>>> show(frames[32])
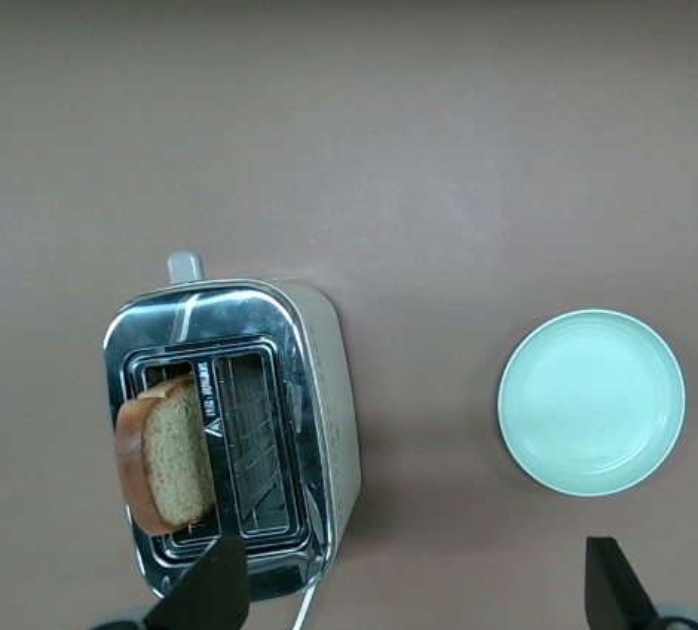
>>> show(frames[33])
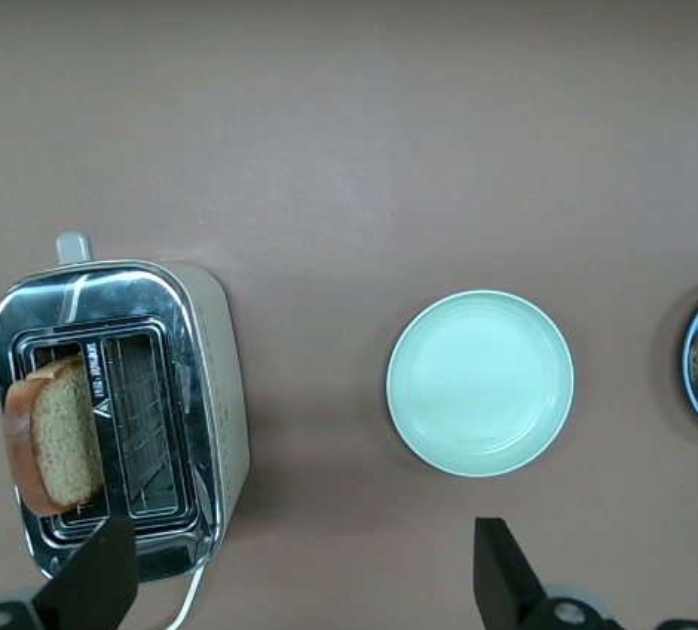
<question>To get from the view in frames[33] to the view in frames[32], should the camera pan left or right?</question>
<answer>left</answer>
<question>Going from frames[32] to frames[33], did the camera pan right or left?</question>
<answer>right</answer>
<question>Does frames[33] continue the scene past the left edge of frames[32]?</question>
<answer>no</answer>
